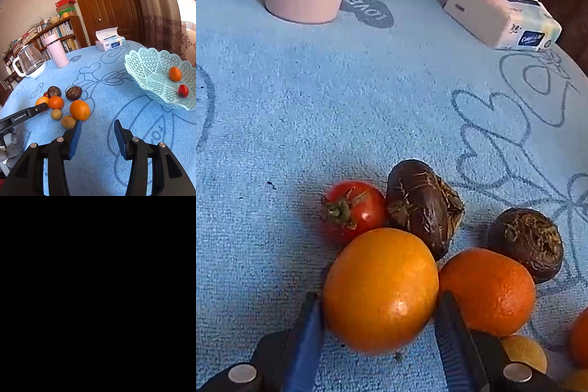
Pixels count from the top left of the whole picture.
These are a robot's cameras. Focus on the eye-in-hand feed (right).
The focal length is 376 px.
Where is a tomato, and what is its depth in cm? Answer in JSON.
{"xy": [354, 211], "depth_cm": 13.6}
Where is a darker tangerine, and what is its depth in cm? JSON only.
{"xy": [488, 292], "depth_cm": 12.4}
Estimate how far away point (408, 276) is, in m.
0.111
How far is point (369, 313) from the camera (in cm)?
10.5
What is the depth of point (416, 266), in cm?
11.4
